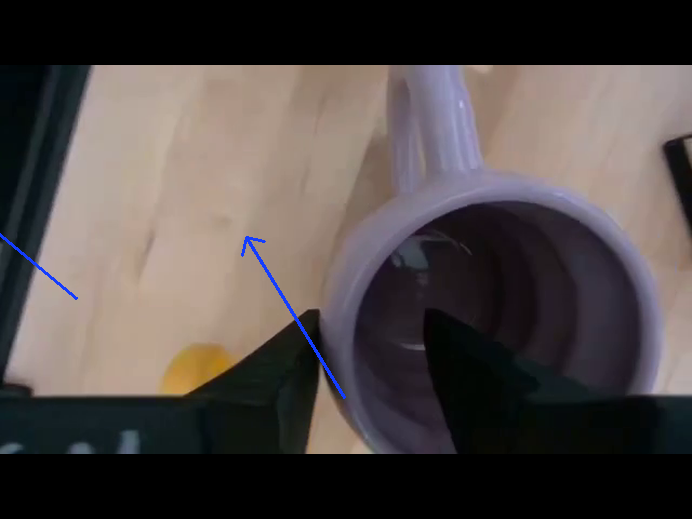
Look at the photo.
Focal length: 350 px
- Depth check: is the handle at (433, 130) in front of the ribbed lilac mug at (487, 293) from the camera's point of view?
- Yes
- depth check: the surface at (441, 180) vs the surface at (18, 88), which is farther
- The surface at (18, 88) is farther.
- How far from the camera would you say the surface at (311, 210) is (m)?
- I'd say 0.18 meters.
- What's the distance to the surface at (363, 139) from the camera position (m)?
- Maybe 0.17 meters.
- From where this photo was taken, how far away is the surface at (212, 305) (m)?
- I'd say 0.18 meters.
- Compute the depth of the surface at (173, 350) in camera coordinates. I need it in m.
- Maybe 0.18 meters.
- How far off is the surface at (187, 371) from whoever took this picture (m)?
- About 0.18 meters.
